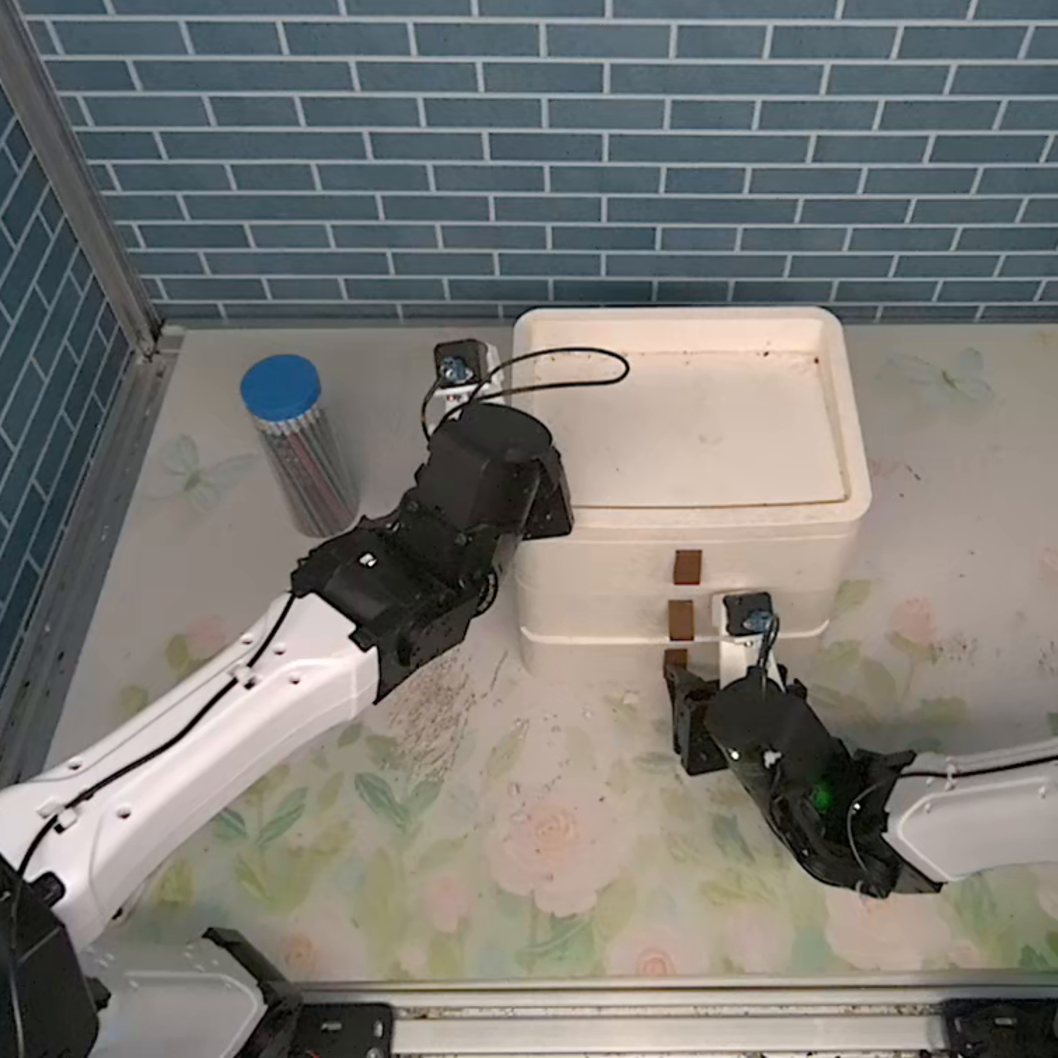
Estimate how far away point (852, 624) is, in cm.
99.3
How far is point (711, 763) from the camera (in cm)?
81.3
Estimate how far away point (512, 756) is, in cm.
90.6
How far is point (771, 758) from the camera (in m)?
0.665
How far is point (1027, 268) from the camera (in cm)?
121.8
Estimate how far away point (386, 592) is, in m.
0.551
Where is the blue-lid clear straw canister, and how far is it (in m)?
(283, 390), 0.903 m
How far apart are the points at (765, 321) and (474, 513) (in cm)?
36.9
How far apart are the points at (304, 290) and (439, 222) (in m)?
0.203
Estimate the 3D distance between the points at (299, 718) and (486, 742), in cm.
43.5
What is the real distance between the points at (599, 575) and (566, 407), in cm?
13.8
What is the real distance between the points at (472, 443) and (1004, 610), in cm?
65.5
